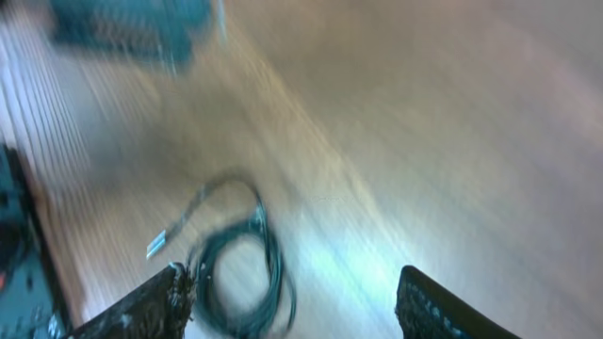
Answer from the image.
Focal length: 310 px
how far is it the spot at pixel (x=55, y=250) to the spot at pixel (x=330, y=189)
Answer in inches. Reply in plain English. roughly 13.6 inches
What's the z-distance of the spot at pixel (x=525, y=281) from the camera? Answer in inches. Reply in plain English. Approximately 13.3 inches.
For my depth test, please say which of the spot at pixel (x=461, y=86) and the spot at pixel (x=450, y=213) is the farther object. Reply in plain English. Probably the spot at pixel (x=461, y=86).
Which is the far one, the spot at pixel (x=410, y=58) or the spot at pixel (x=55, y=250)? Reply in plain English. I think the spot at pixel (x=410, y=58).
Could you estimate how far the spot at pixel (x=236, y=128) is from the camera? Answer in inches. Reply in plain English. Depth: 16.5 inches.
